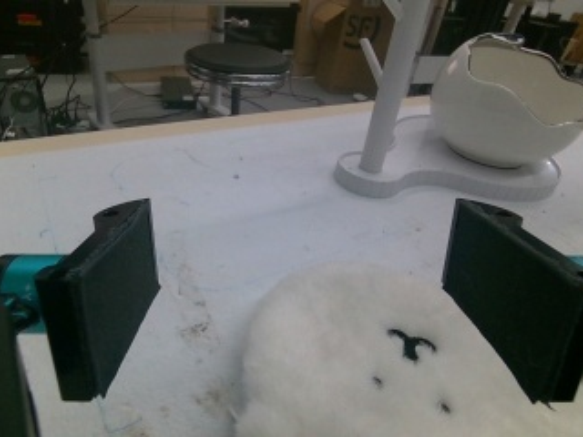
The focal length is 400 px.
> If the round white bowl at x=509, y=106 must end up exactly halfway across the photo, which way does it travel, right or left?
Left.
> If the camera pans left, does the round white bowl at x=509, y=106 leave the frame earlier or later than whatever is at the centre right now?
Earlier.
